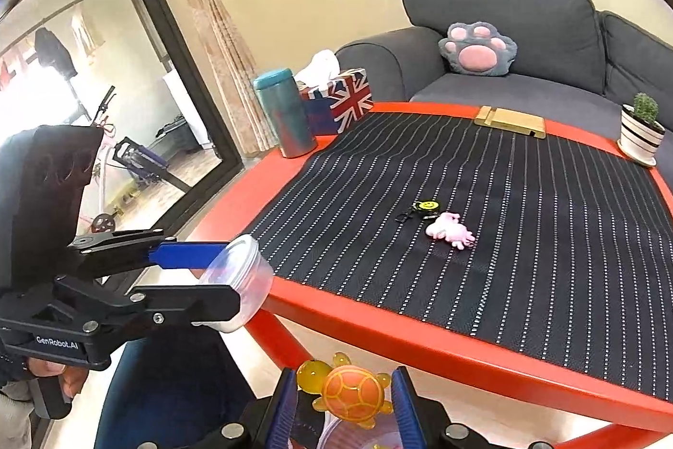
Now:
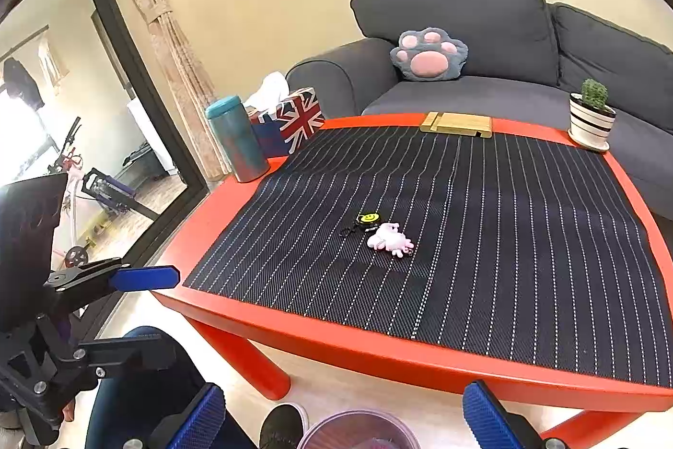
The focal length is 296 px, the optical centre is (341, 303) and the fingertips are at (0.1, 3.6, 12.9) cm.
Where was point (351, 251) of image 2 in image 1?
[408, 238]
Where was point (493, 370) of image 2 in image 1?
[547, 375]
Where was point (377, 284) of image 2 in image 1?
[436, 275]
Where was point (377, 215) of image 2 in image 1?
[436, 203]
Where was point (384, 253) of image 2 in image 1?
[442, 244]
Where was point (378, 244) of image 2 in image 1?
[438, 233]
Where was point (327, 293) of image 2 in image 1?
[382, 279]
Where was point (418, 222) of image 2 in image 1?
[477, 215]
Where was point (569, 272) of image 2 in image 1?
[620, 284]
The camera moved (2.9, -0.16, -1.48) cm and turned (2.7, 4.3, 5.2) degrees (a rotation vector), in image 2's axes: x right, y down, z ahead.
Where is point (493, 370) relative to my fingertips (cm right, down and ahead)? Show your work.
In image 1: (547, 375)
Lens distortion: too large to triangulate
Estimated depth ≈ 19.6 cm
Right of the camera ≈ 11.4 cm
Down from the camera ≈ 5.0 cm
From the fingertips = (right, down, depth) - fingertips = (11.4, 5.0, 19.6) - (0.1, 3.6, 12.9) = (11.3, 1.4, 6.7) cm
If I closed now, would that point be between the fingertips? no
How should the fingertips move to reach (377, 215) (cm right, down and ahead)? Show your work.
In image 1: (436, 203)
Lens distortion: too large to triangulate
Estimated depth ≈ 31.2 cm
Right of the camera ≈ 3.9 cm
Down from the camera ≈ -9.6 cm
From the fingertips = (right, down, depth) - fingertips = (3.9, -9.6, 31.2) - (0.1, 3.6, 12.9) = (3.8, -13.2, 18.3) cm
If I closed now, would that point be between the fingertips? no
